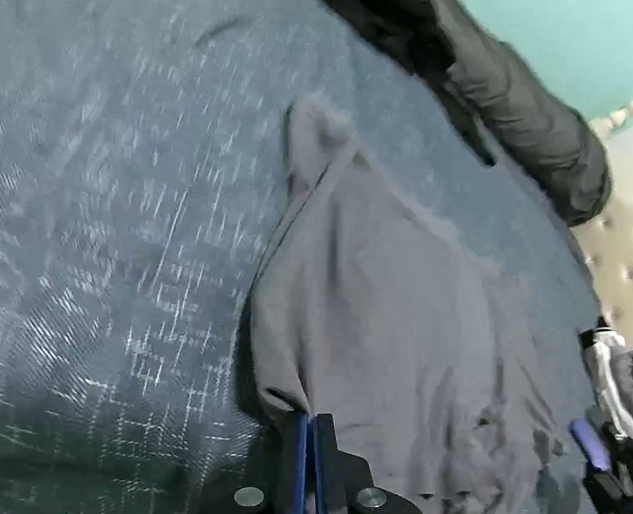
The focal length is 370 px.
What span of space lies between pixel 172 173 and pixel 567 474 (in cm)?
49.0

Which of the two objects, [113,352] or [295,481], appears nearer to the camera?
[295,481]

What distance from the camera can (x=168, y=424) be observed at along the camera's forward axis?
104 mm

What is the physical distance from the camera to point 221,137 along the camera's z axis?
0.18 metres

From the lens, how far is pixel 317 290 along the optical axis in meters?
0.17

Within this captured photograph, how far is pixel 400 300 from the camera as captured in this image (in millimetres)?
211

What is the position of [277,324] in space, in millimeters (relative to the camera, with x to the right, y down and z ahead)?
(-16, 27, 146)

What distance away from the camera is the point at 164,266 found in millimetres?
129

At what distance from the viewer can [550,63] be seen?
0.95 metres

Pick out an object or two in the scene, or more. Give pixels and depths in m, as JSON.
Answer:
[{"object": "bed", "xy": [21, 250], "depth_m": 0.095}, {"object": "grey underwear", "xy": [384, 322], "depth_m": 0.193}]

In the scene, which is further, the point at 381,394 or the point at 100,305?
the point at 381,394

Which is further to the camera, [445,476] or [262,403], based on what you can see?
[445,476]

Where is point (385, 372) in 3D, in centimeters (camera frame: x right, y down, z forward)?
(3.5, 5.7, 17.7)

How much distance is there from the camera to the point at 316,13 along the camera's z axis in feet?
1.43

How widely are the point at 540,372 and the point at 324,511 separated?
39.1 cm

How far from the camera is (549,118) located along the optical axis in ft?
2.82

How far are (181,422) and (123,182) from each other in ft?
0.30

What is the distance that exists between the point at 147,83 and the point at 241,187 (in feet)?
0.25
